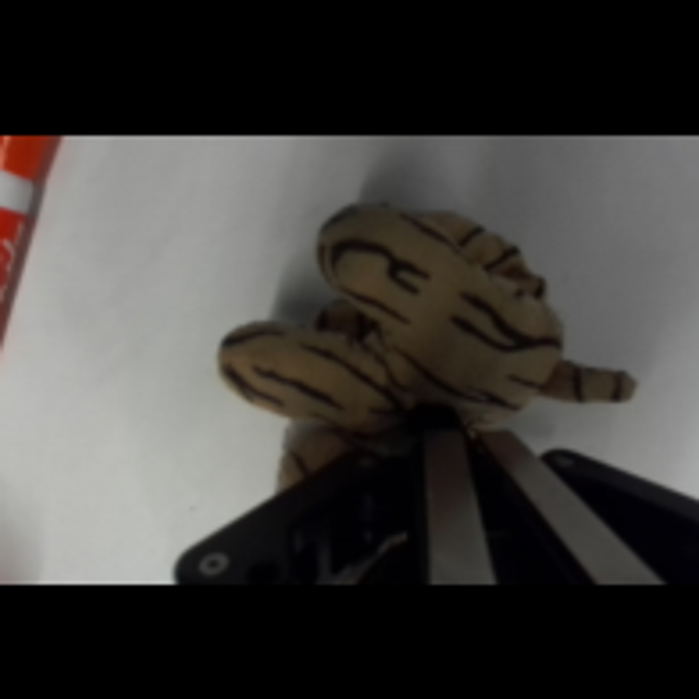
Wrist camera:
the tiger seen at 415,326 z-depth (m): 0.118
the surface at 615,258 depth (m): 0.167
the surface at 279,304 camera depth (m): 0.170
farther one between the surface at 194,451 and the surface at 394,279: surface at 194,451
camera-to-surface at 62,483 distance (m): 0.180
the surface at 615,258 distance from the tiger seen at 415,326 (m): 0.101
the surface at 237,244 distance to camera (m): 0.167
